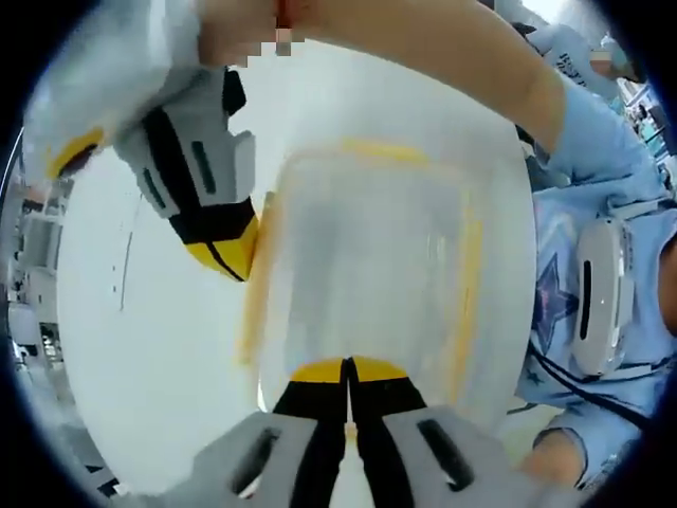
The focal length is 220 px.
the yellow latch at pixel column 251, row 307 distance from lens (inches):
8
